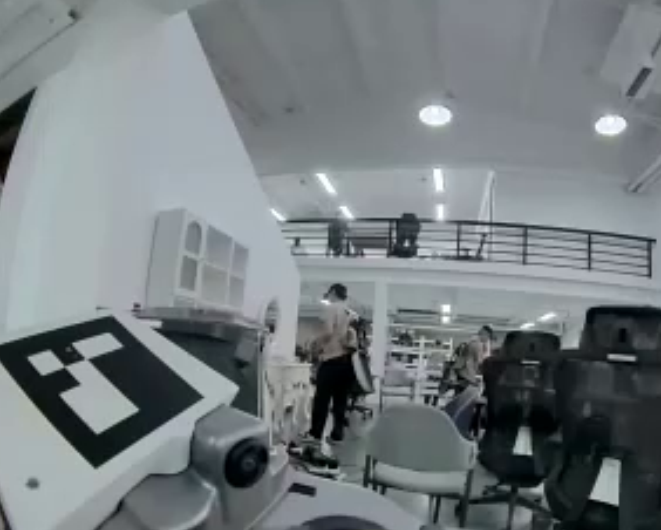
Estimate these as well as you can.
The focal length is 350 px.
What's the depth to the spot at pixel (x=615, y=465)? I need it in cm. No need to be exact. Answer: 82 centimeters or so.
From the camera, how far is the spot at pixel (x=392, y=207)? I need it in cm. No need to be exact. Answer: Maybe 703 centimeters.
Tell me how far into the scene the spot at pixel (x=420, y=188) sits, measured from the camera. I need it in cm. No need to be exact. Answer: Somewhere near 669 centimeters.
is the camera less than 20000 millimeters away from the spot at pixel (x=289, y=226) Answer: Yes
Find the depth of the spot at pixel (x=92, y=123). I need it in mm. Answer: Around 2071 millimeters.
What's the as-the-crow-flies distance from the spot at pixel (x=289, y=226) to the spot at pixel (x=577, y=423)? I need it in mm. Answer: They're about 6738 millimeters apart.
